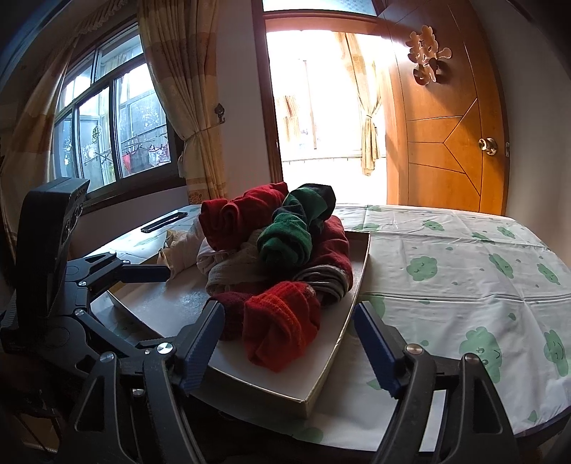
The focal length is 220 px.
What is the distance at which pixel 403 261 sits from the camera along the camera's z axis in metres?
0.280

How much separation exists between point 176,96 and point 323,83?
2.028 meters

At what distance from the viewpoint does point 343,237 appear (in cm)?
27.3

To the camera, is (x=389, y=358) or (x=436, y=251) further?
(x=436, y=251)

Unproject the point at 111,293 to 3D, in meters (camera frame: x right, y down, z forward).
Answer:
(-0.251, 0.066, 0.233)

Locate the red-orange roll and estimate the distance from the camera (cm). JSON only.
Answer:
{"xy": [281, 325], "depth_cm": 13.9}

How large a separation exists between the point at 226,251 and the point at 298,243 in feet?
0.337

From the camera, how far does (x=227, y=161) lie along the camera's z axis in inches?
48.14

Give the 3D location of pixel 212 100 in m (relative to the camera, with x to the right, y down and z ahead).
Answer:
(-0.440, -0.851, 1.015)

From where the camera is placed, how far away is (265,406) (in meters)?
0.119

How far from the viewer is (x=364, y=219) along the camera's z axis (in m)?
0.450

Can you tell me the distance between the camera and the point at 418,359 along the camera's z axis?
6.4 centimetres

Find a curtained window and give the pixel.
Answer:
[106, 135]

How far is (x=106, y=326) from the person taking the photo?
7.60 inches

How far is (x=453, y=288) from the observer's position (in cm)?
20.5

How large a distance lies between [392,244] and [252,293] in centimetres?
24.5

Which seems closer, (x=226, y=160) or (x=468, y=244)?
(x=468, y=244)

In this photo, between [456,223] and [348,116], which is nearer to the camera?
[456,223]

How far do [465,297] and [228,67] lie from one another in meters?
1.518
